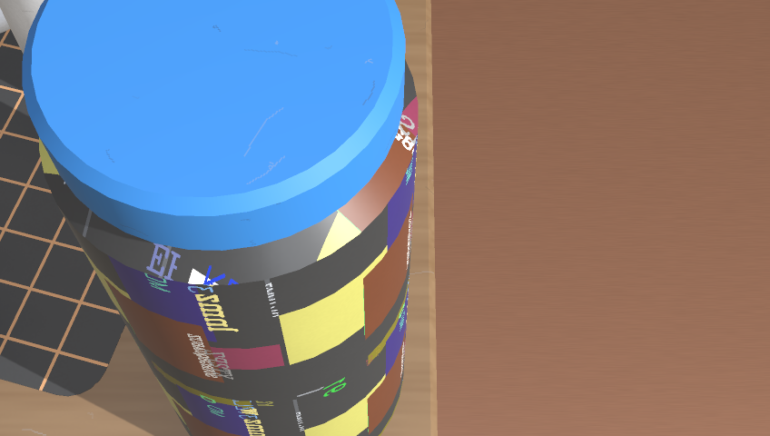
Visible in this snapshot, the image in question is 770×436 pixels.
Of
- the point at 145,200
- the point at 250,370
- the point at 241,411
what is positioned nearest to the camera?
the point at 145,200

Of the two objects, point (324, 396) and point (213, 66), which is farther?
point (324, 396)

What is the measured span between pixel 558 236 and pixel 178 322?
101.3 centimetres

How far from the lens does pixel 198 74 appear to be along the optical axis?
0.157 meters

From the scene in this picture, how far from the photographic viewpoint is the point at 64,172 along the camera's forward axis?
0.154m

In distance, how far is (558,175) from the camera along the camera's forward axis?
1.202 metres

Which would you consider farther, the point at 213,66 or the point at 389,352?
the point at 389,352

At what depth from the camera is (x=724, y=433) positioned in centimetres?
105.9

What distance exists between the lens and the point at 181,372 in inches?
8.17

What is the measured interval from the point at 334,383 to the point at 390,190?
0.206 ft

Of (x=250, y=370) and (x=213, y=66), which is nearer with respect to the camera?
(x=213, y=66)

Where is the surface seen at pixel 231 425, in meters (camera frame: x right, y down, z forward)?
(-0.035, 0.047, 0.232)

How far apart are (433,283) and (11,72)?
15.9 centimetres

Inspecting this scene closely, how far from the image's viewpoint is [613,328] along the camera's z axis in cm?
111.3

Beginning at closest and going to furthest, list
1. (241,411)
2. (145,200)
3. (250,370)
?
(145,200), (250,370), (241,411)

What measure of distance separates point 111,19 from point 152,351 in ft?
0.240

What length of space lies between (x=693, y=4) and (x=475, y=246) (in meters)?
0.455

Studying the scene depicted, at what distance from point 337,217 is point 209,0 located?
0.040 m

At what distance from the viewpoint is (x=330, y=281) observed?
0.173 m

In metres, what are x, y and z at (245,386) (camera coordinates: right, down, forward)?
(-0.028, 0.033, 0.205)

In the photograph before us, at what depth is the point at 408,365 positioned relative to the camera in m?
0.296

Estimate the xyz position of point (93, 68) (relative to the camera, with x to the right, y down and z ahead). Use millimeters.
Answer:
(-44, -23, 157)

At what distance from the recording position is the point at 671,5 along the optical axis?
1.322 meters
